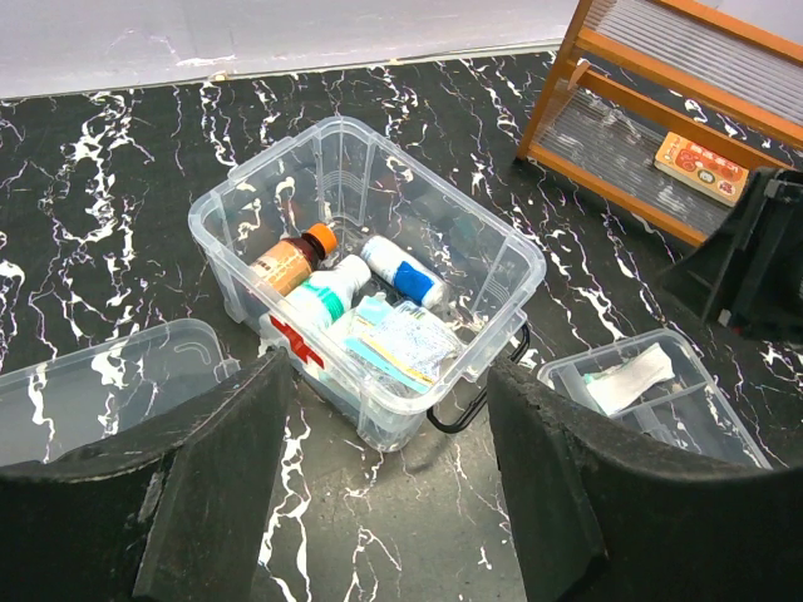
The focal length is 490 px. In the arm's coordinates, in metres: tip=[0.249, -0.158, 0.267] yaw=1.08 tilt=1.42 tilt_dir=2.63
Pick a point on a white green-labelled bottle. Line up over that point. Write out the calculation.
White green-labelled bottle: pixel (324, 297)
Spot straight below the gripper: (346, 505)
Gap right in the picture ≈ -0.027 m
Gap up in the picture ≈ 0.152 m
Picture right, in the arm's axes = (cos(yaw), sin(yaw)) = (cos(1.08), sin(1.08)) = (0.471, 0.882)
Picture up, in the arm's axes = (-sin(yaw), cos(yaw)) = (-0.882, 0.471)
Move = gap right × picture right + gap up × picture up = -0.027 × (0.471, 0.882) + 0.152 × (-0.882, 0.471) = (-0.147, 0.048) m
Goal = tip + move = (0.249, -0.158) + (-0.147, 0.048) = (0.102, -0.110) m
Length of the move = √((-0.147)² + 0.048²) = 0.155 m
Lined up to begin with (within 0.02 m)? 0.155 ≥ 0.02, so no
